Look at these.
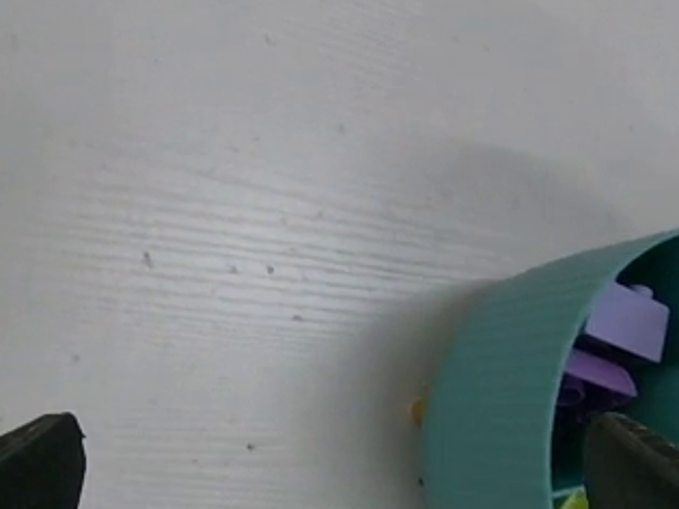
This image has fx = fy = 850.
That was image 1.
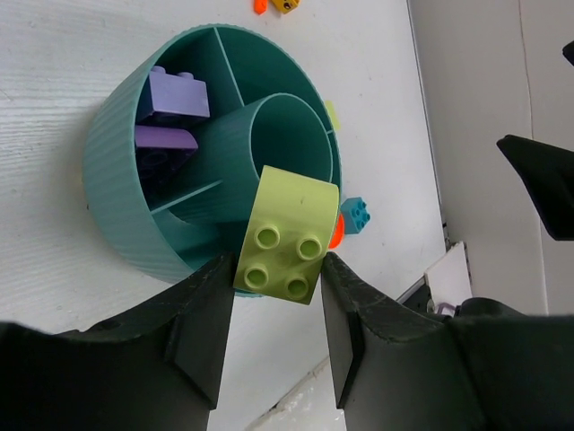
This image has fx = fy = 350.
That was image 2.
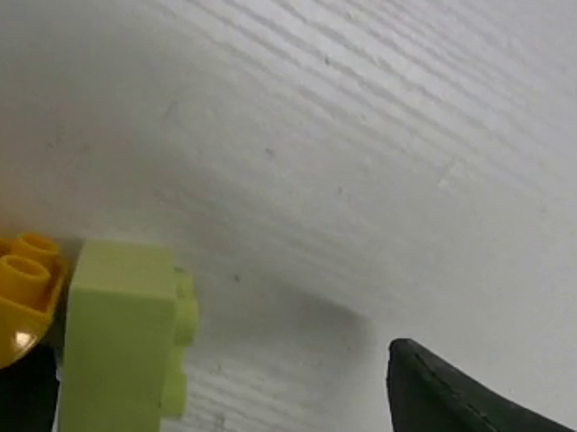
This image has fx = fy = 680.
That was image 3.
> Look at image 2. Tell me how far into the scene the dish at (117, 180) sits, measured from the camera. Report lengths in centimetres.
Close to 15.4 cm.
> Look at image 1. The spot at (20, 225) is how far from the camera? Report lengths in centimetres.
Depth: 27.1 cm.
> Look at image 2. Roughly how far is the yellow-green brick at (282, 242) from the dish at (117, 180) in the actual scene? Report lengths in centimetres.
I'd say 8.1 cm.
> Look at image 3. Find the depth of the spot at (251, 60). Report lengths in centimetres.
It's roughly 14.1 cm from the lens.
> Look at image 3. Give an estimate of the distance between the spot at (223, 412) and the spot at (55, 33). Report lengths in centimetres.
About 9.3 cm.
